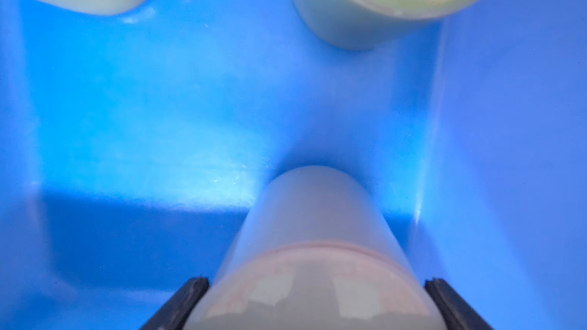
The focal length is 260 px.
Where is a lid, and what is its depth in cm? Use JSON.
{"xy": [319, 309], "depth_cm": 6.8}
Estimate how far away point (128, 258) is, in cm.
17.0
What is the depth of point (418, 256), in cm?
17.0
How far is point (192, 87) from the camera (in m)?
0.152
